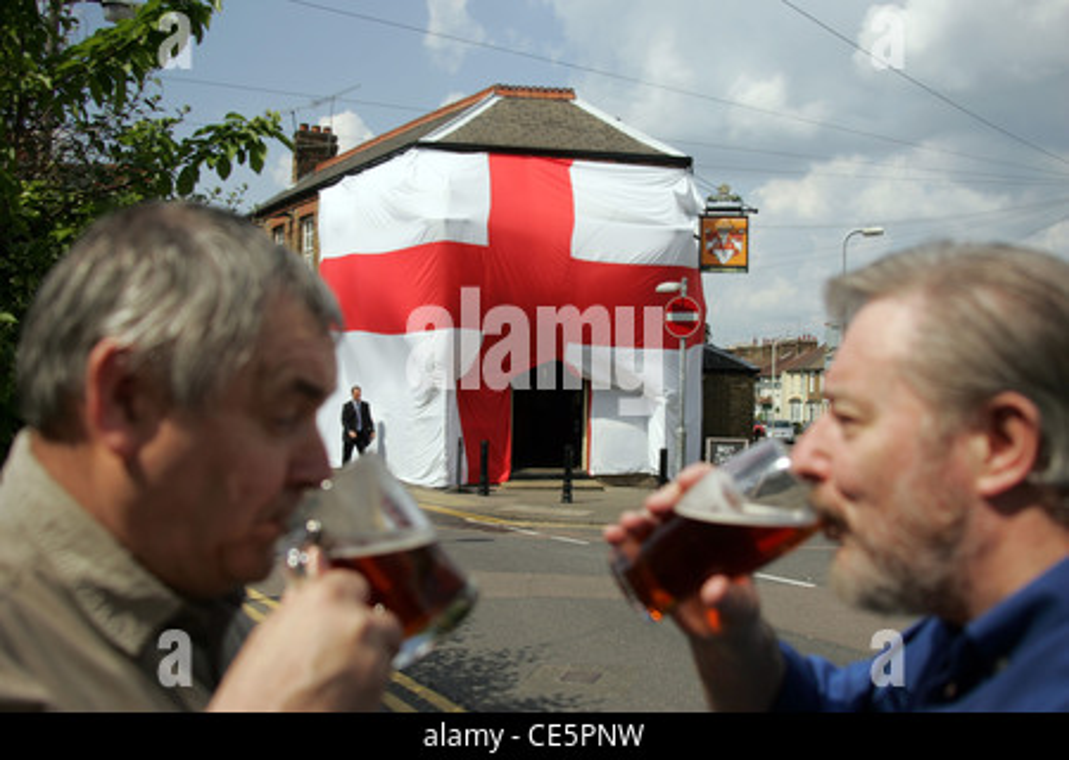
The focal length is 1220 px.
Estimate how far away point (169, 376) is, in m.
0.81
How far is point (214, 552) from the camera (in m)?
0.81
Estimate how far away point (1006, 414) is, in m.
0.82
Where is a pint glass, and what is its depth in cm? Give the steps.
Location: (386, 552)
Endpoints: (324, 483), (452, 628)
Apparent span = √((452 - 324)² + (628 - 483)²) = 193 px
Actual span ≈ 13.0 cm
Depth = focal length × actual span / apparent span = 1220 × 13.0 / 193 = 82.2 cm
